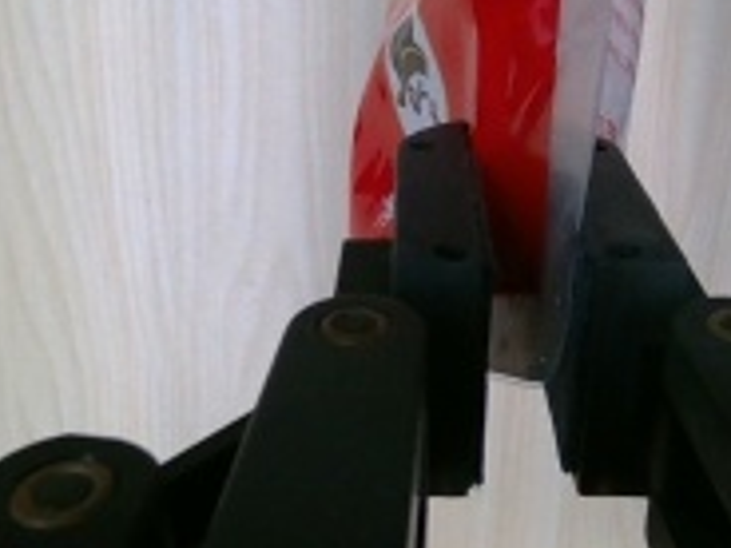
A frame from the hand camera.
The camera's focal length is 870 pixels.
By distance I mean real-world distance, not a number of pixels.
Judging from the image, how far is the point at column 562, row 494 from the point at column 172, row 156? 23.2cm
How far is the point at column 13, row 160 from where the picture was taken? 40.8cm
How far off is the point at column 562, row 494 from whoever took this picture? 39.5cm
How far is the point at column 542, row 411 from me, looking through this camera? 38.5cm
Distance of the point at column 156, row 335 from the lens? 41.8cm
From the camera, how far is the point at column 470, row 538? 41.2cm
